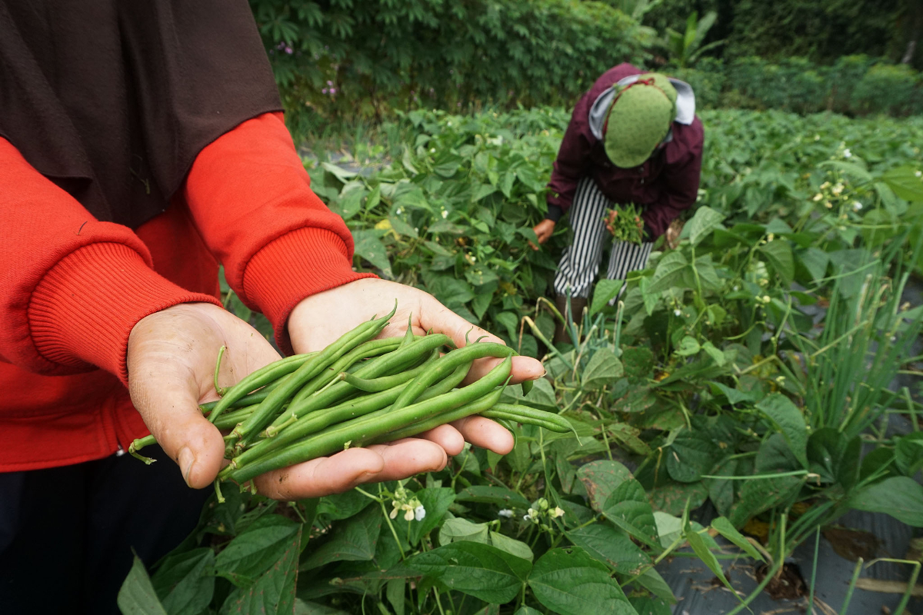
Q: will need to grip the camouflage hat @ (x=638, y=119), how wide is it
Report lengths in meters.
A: Just about 0.147 meters.
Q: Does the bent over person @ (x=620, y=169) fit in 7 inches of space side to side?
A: no
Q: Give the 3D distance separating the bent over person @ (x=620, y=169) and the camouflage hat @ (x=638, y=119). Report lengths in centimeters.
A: About 20.3 centimeters, straight-line.
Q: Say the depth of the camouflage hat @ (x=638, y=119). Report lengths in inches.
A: The camera is 56.7 inches from the camouflage hat @ (x=638, y=119).
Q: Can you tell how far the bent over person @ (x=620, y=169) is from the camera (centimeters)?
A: The depth is 162.9 centimeters.
